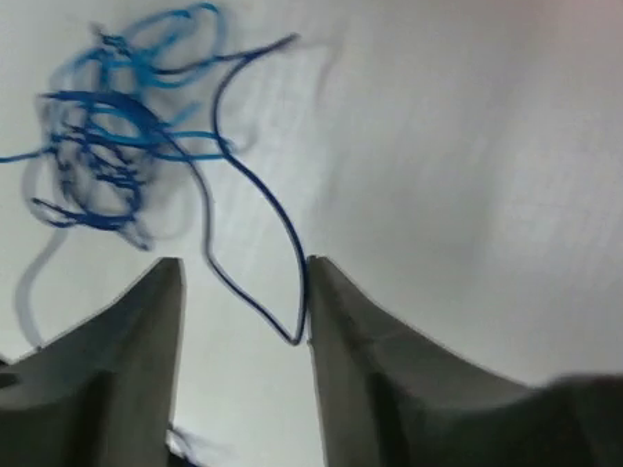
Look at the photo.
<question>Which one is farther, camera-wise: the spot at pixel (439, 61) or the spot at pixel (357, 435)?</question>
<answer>the spot at pixel (439, 61)</answer>
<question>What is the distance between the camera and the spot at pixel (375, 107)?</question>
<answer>7.5 inches</answer>
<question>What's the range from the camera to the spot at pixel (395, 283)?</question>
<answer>7.9 inches</answer>
